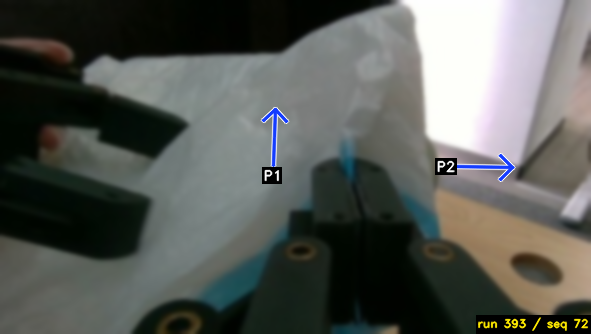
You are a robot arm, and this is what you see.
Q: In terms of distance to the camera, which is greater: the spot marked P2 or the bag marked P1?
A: the spot marked P2
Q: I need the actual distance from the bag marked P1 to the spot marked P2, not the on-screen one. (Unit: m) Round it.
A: 1.8 meters
